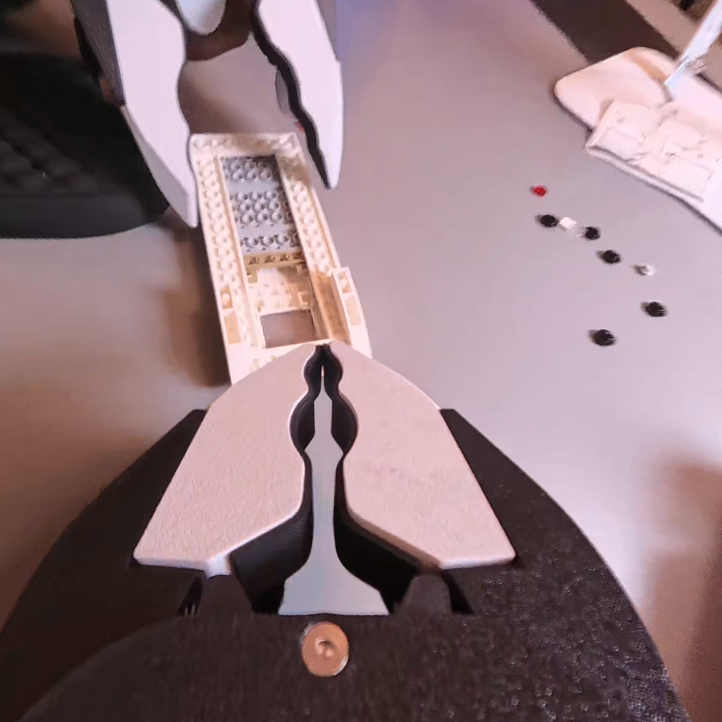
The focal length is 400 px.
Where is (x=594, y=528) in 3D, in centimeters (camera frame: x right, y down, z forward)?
(10.7, 7.8, 19.1)

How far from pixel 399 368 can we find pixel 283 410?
0.388 ft

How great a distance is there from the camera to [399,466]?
8.1cm

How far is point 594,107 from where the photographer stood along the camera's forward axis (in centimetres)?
35.6

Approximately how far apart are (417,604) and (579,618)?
0.90 inches

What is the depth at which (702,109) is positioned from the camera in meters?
0.381

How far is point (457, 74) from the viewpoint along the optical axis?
13.41 inches

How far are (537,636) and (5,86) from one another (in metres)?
0.322

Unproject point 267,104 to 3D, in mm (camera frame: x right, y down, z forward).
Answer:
(-66, -176, 274)

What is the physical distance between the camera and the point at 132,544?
0.062 meters

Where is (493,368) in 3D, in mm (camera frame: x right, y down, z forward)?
(70, 5, 219)

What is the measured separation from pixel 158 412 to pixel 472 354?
0.160 metres

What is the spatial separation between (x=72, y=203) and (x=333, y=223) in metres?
0.136

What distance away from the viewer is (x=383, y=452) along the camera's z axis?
8.4 cm

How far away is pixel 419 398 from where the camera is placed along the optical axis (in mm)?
101

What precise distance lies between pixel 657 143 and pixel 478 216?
186 millimetres

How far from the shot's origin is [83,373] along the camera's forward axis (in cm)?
16.6

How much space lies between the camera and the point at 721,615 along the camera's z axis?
0.187 metres
